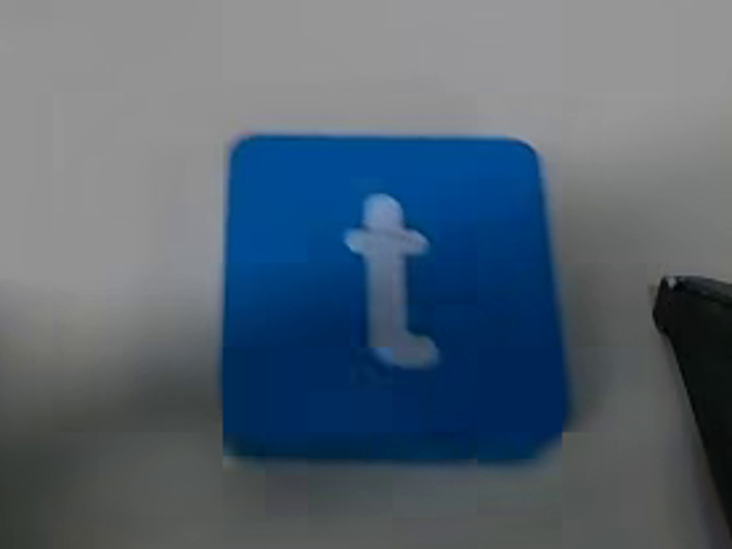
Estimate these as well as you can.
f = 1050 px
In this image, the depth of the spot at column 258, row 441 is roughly 101 millimetres.
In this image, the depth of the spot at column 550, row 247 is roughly 111 millimetres.
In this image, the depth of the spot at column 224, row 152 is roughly 121 millimetres.
